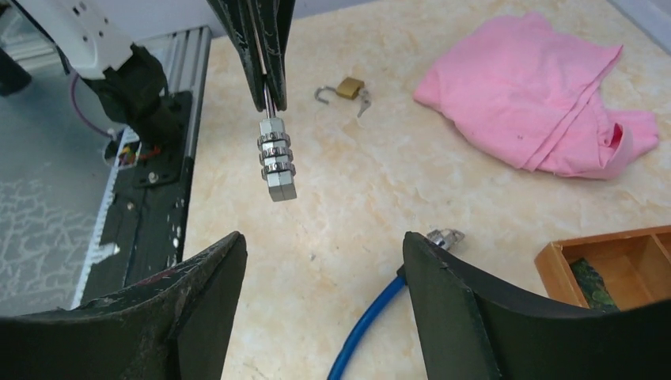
At what distance from the camera does the brass padlock near <348, 87> appear? Roughly is fine.
Answer: Approximately 21 in
What distance is the pink cloth near <546, 95> from the camera at? Roughly is fine.
Answer: Approximately 18 in
Could you estimate how far the wooden tray near <554, 267> is from the camera? Roughly is fine.
Answer: Approximately 13 in
In three-dimensional space, how far apart are the pink cloth near <546, 95> and the brass padlock near <348, 87>? Roughly is fine.
Answer: Approximately 11 in
Pixel <195, 204> farther than pixel <559, 275> by? Roughly is fine.
Answer: Approximately 6 in
Pixel <49, 124> further away than pixel <369, 275>? Reply YES or NO.
Answer: YES
is pixel <464, 117> further away than 30 in from cam
Reply YES or NO.
Answer: NO
